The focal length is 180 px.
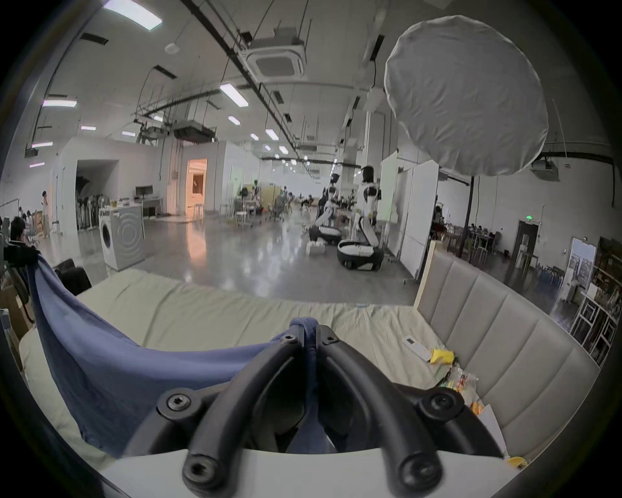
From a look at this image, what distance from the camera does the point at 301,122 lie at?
648.2 centimetres

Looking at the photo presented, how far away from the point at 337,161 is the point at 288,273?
6.002m

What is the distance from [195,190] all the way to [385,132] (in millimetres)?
7262

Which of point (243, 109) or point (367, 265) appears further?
point (243, 109)

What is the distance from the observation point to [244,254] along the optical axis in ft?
9.748

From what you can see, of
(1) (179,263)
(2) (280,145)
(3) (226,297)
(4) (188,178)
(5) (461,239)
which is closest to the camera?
(3) (226,297)

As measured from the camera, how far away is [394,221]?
10.610 ft

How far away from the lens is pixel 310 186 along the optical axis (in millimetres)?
6878

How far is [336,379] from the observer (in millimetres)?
68

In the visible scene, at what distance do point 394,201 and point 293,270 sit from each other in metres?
2.537

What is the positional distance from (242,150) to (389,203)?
6180 mm

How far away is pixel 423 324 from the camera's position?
2.403 feet

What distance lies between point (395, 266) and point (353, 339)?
2.633 metres

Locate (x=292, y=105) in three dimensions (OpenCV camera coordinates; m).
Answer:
(-0.709, -5.411, 5.546)

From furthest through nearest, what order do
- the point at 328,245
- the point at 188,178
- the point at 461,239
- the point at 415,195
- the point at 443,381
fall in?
the point at 188,178 > the point at 328,245 > the point at 415,195 > the point at 461,239 > the point at 443,381

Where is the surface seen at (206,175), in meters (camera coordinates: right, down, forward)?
(-3.979, -2.797, 5.883)

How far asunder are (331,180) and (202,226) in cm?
377.7

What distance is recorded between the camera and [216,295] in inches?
33.57

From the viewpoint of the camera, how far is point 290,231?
16.343ft

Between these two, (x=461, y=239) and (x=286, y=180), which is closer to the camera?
(x=461, y=239)

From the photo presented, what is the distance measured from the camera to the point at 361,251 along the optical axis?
259.7cm

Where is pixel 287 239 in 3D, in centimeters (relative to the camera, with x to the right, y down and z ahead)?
(-53.4, -22.5, 411.7)
